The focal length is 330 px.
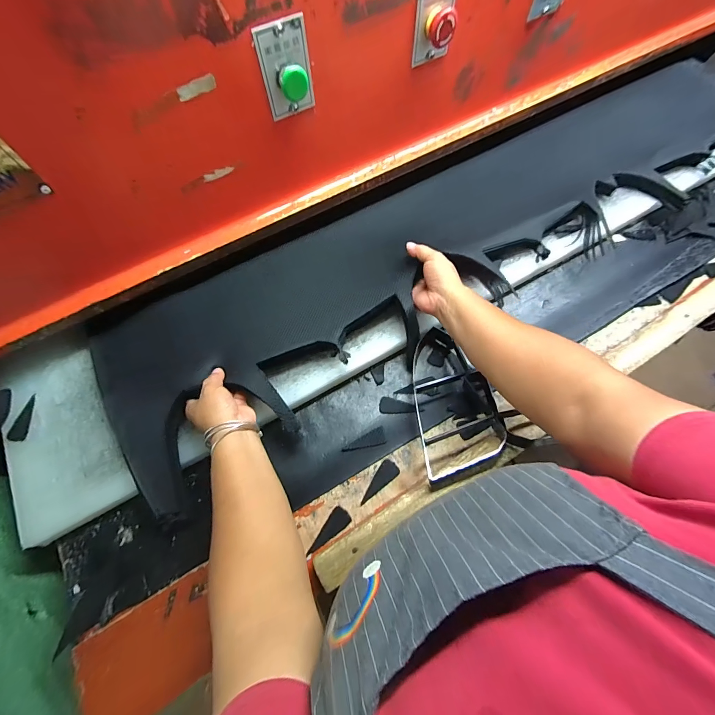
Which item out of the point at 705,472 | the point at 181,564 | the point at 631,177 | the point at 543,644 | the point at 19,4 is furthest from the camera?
the point at 631,177

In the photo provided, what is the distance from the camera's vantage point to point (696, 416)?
225 millimetres

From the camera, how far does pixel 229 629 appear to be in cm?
28.0

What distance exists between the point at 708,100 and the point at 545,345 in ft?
2.464

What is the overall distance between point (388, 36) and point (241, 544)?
2.025 ft

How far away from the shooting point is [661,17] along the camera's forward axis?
0.626 meters

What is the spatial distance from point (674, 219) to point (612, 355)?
0.377 m

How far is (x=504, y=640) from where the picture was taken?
0.171m

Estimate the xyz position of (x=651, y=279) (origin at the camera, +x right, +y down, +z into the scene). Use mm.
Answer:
(525, -139, 587)

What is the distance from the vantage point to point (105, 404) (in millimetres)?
486

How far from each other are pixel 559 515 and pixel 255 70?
518 mm

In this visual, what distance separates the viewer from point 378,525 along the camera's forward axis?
16.21 inches

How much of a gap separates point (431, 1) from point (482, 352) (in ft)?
1.435

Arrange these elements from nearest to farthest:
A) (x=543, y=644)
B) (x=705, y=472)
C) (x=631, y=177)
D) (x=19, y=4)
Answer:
(x=543, y=644) < (x=705, y=472) < (x=19, y=4) < (x=631, y=177)

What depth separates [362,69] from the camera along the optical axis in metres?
0.434

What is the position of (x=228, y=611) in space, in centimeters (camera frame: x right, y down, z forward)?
(-11.3, 22.4, 28.8)

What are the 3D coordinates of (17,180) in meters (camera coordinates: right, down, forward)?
(-0.352, -0.183, 0.342)

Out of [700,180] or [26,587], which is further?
[700,180]

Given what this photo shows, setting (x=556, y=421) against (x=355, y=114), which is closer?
(x=556, y=421)

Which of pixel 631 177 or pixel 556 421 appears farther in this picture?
pixel 631 177

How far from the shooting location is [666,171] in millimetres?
666

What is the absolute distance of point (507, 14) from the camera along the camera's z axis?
0.472 meters

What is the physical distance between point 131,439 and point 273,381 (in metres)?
0.206
